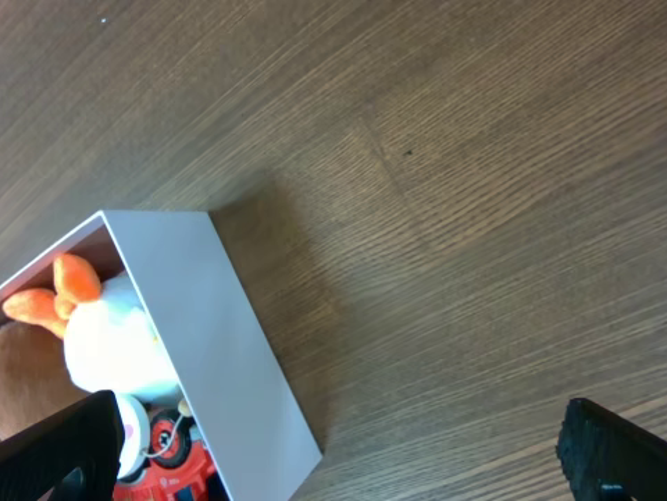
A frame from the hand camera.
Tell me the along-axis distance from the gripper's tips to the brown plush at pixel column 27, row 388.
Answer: About 15.1 cm
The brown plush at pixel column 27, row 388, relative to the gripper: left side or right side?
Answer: Left
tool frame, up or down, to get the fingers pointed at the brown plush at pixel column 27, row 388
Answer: Down
